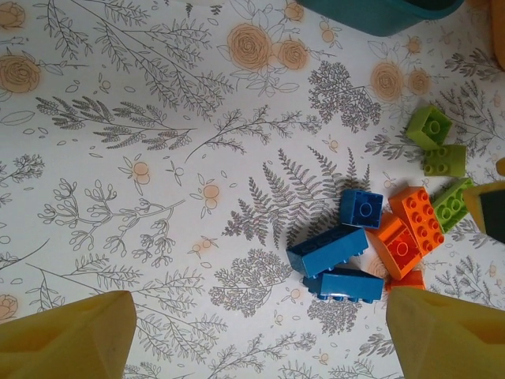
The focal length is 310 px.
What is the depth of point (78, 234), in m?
0.226
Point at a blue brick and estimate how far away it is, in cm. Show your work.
Location: (360, 207)
Edge pixels: (341, 205), (381, 211)
Size in the image = √((381 − 341)² + (211 − 205)²) = 40 px
True size ≈ 3.8 cm
Depth = focal length × true size ÷ size in the image = 310 × 3.8 ÷ 40 = 29.4 cm
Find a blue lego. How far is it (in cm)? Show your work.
Location: (332, 248)
Edge pixels: (292, 267), (365, 233)
Size in the image = √((365 − 292)² + (267 − 233)²) = 81 px
True size ≈ 7.0 cm
Depth = focal length × true size ÷ size in the image = 310 × 7.0 ÷ 81 = 26.8 cm
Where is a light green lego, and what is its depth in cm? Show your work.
Location: (428, 126)
Edge pixels: (413, 115), (444, 140)
Size in the image = √((444 − 413)² + (140 − 115)²) = 40 px
True size ≈ 3.9 cm
Depth = focal length × true size ÷ size in the image = 310 × 3.9 ÷ 40 = 30.2 cm
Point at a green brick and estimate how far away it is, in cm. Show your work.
Location: (446, 161)
Edge pixels: (445, 145), (445, 175)
Size in the image = 175 − 145 = 30 px
True size ≈ 3.0 cm
Depth = focal length × true size ÷ size in the image = 310 × 3.0 ÷ 30 = 31.0 cm
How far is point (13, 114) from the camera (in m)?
0.212
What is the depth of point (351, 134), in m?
0.298
